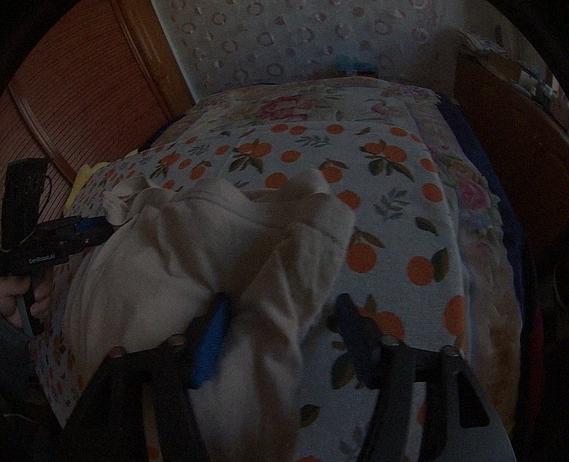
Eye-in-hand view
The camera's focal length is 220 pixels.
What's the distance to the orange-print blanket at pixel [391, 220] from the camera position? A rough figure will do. 14 centimeters.
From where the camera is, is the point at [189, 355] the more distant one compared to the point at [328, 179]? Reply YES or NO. NO.
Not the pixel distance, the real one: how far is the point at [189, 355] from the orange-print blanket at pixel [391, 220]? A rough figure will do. 15 centimeters.
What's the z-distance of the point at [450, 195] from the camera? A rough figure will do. 45 centimeters.
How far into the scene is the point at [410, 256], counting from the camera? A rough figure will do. 13 centimeters.
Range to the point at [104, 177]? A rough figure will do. 32 centimeters.
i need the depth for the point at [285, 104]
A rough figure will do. 84 centimeters.
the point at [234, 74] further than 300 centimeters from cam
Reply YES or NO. NO.
